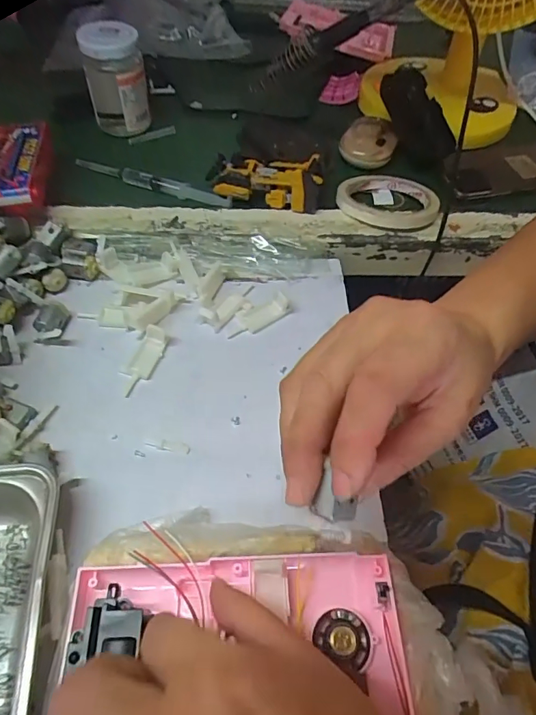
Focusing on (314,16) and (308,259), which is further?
(314,16)

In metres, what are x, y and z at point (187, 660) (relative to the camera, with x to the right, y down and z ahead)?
(-0.029, 0.108, 0.167)

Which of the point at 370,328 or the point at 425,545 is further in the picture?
the point at 425,545

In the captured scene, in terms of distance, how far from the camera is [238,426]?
33.8 centimetres

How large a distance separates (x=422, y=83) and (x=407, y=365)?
0.498 m

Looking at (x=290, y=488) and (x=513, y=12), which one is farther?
(x=513, y=12)

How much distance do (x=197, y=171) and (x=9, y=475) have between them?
40.6cm

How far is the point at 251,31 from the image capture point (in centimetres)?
78.7

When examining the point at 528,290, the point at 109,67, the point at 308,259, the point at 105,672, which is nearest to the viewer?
the point at 105,672

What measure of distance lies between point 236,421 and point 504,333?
18.4 cm

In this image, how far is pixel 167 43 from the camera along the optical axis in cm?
61.5

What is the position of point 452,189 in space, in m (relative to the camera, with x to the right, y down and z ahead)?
(0.195, -0.178, 0.495)

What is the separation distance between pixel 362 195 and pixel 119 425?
34.2 cm

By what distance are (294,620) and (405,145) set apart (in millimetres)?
482

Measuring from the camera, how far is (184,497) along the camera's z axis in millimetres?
310

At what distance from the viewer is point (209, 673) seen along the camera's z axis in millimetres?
160

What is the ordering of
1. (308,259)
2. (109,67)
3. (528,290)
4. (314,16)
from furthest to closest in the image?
(314,16)
(109,67)
(308,259)
(528,290)

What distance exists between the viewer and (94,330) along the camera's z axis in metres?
0.383

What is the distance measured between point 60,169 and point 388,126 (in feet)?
1.215

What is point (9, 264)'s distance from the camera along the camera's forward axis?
0.368 m

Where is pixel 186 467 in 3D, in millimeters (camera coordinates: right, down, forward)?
(-56, 75, 322)

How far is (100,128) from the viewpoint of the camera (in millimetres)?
543

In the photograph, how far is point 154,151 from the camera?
0.546 meters
